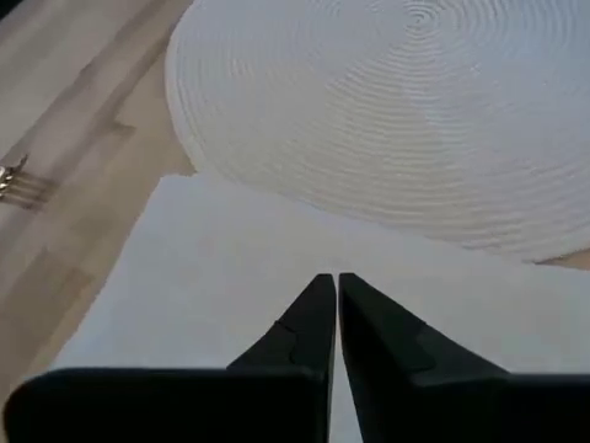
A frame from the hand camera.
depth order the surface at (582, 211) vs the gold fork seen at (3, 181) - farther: The gold fork seen at (3, 181)
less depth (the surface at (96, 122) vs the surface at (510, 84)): The surface at (510, 84)
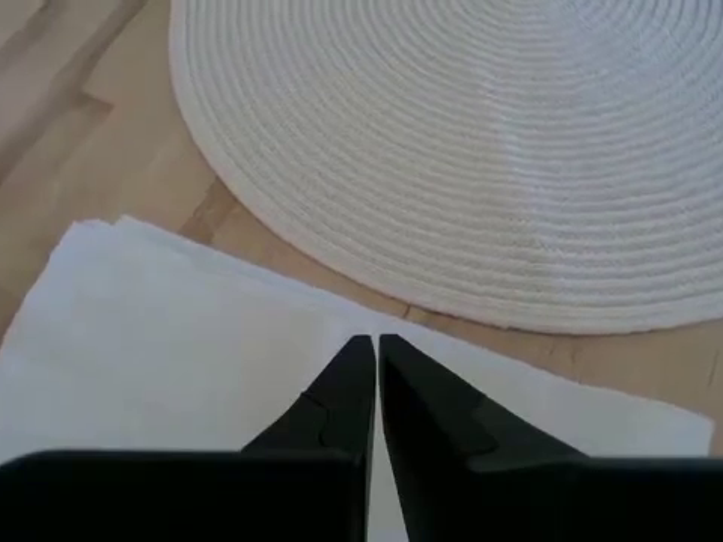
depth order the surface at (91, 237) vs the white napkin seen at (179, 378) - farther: The surface at (91, 237)
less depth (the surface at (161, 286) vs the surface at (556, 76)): The surface at (161, 286)
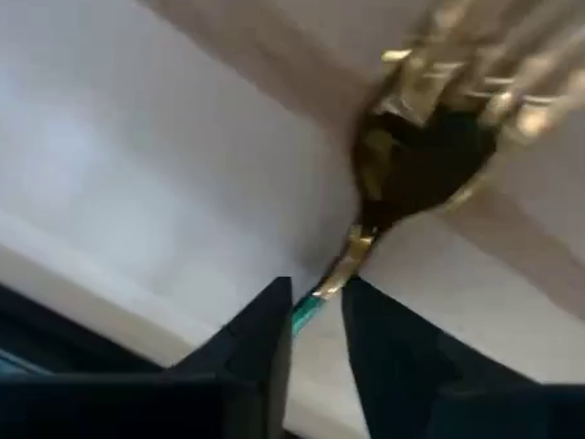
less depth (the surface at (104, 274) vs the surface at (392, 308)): The surface at (392, 308)
